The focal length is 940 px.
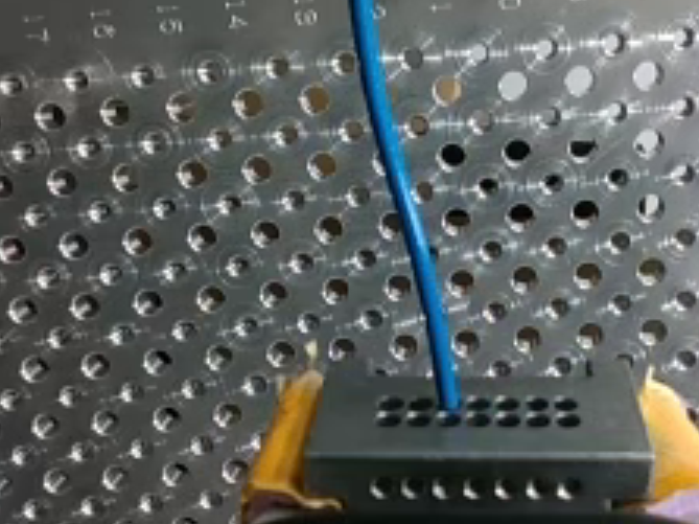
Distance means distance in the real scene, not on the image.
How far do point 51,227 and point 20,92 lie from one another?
42 millimetres

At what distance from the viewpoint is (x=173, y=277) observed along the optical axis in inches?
12.15

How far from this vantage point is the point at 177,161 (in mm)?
298

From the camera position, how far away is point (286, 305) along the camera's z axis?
1.002ft

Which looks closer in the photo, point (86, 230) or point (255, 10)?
point (255, 10)

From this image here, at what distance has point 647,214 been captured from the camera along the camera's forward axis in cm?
28.7

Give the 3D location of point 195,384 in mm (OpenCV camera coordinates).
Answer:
(-50, 41, 321)

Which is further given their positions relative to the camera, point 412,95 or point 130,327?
point 130,327

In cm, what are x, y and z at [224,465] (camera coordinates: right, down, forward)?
(-4.2, 6.8, 32.3)

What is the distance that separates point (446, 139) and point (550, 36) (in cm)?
4.3

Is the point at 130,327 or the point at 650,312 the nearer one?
the point at 650,312

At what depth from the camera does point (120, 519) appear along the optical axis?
1.091 feet

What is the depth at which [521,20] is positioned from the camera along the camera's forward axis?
27.3 cm

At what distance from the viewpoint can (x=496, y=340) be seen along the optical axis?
0.299 m

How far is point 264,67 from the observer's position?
28.7 cm

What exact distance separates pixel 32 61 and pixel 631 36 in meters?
0.177
